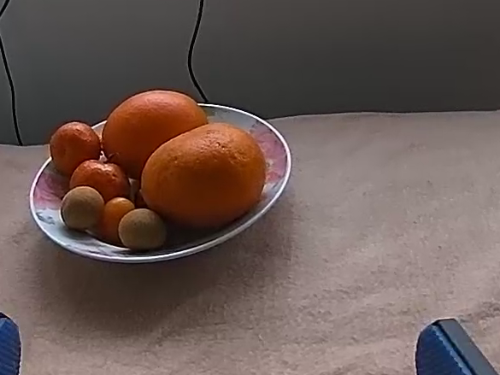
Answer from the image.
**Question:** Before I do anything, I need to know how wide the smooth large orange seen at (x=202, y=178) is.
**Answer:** around 7.1 centimeters

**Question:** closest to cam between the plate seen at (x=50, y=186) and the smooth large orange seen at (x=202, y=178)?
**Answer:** the smooth large orange

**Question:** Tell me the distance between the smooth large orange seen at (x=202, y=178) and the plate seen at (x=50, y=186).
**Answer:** around 13.2 centimeters

